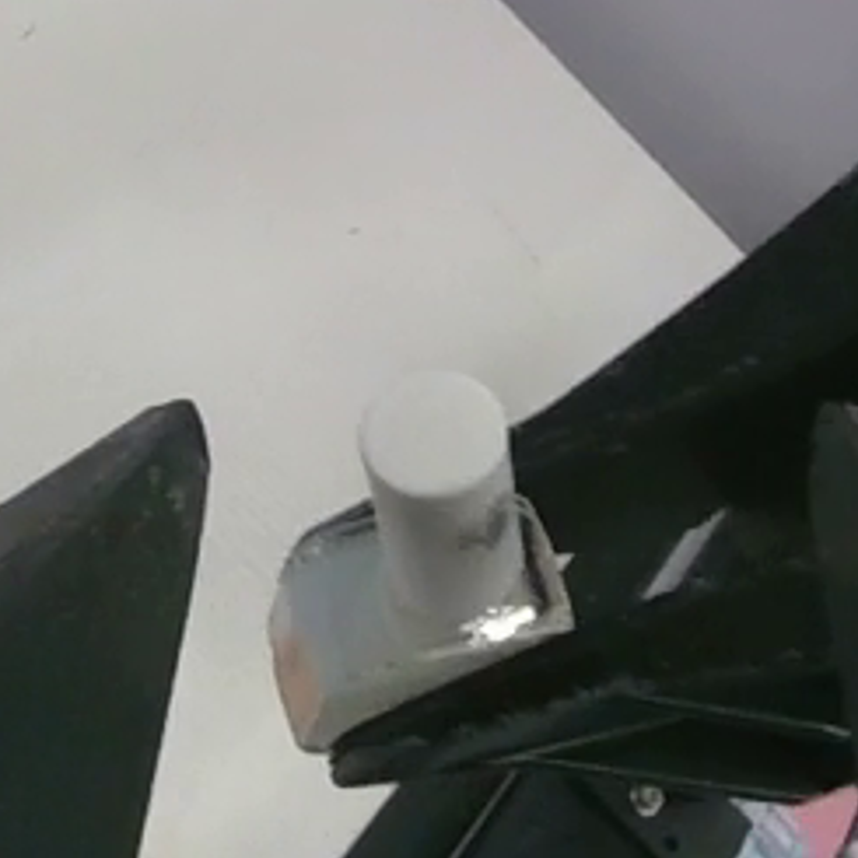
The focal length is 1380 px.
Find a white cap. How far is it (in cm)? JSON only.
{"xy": [432, 432], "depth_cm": 14.5}
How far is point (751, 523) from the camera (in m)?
0.211
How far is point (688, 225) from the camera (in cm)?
81.0
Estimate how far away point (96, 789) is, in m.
0.114
